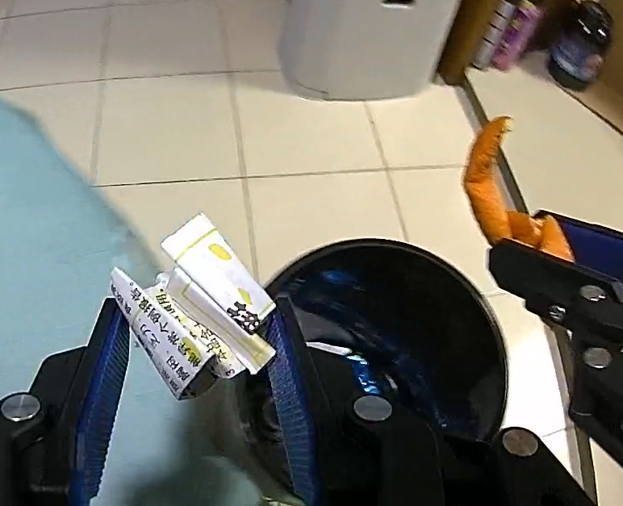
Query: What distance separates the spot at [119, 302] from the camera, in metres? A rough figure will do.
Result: around 0.11 metres
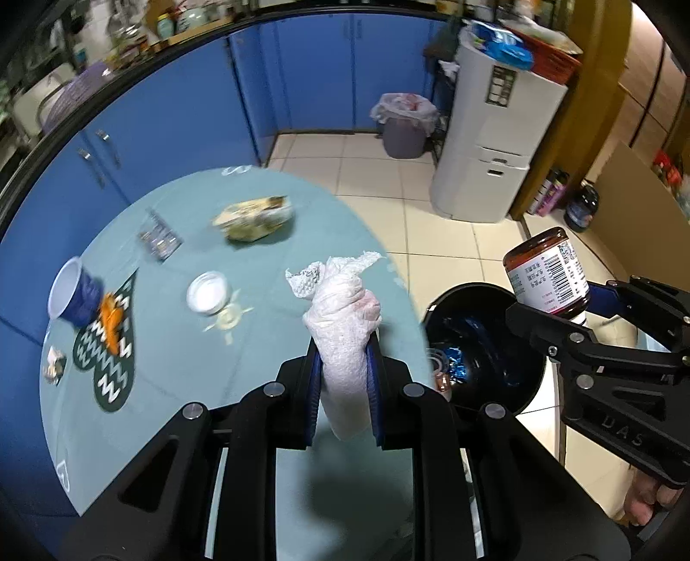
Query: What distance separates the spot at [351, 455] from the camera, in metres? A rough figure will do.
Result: around 0.16 metres
